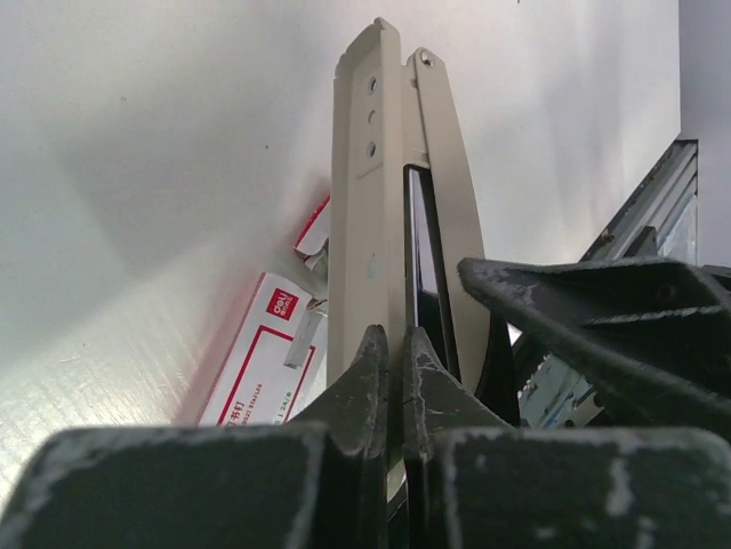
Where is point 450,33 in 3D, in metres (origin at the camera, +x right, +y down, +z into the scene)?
(0.046, -0.130, 0.263)

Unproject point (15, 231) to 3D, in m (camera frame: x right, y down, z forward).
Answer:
(-0.098, -0.012, 0.146)

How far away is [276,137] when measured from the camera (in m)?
0.199

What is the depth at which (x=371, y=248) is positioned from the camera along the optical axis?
0.490 feet

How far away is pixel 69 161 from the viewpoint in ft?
0.500

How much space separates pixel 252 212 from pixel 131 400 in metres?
0.079

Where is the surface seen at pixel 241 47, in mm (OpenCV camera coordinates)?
(-45, -83, 184)

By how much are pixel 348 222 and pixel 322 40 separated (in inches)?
3.67

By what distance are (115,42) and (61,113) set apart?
2.8cm

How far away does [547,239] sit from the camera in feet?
1.219

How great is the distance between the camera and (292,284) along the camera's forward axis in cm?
19.6

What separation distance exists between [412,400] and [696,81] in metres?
0.711

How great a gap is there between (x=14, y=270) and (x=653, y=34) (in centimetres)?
57.5

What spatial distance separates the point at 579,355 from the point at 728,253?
71.6cm

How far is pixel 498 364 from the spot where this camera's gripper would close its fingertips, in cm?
3.8

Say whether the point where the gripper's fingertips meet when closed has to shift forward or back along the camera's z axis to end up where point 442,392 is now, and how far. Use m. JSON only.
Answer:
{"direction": "back", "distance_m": 0.059}

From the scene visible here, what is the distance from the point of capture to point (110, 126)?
0.159 meters

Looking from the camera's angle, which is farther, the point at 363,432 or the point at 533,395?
the point at 533,395

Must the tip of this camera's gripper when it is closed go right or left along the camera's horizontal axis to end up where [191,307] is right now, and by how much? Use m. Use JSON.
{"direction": "left", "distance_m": 0.073}

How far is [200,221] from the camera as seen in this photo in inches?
7.16

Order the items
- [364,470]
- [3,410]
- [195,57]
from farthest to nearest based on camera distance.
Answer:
[195,57]
[3,410]
[364,470]

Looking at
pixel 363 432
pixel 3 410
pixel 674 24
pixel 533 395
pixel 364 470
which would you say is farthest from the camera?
pixel 674 24

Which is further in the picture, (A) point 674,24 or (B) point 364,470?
(A) point 674,24

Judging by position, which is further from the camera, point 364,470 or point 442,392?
point 442,392

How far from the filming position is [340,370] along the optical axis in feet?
0.512

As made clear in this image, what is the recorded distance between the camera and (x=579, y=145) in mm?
390

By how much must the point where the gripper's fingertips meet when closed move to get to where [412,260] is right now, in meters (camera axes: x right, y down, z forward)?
(0.005, -0.023, 0.003)
